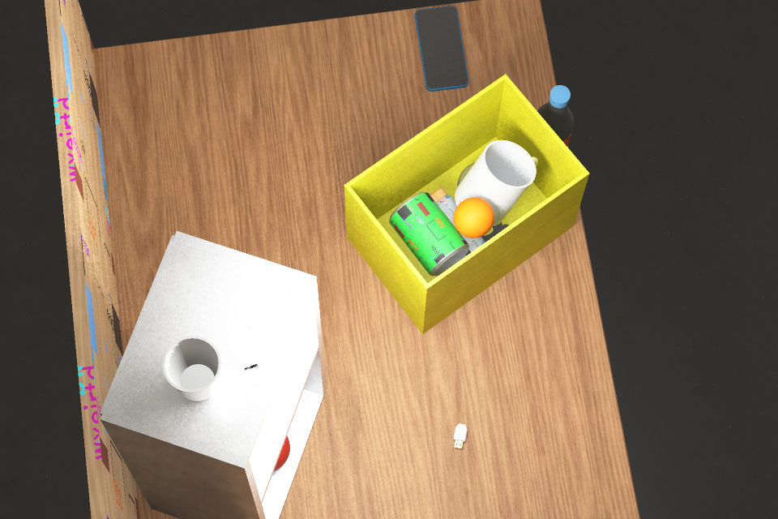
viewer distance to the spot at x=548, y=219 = 2.71 metres.
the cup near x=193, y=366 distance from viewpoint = 2.21 metres.
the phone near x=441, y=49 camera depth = 2.94 metres.
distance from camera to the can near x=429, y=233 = 2.67 metres.
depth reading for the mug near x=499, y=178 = 2.78 metres.
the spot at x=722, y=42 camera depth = 3.66 metres.
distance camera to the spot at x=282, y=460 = 2.66 metres.
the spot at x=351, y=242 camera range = 2.84 metres.
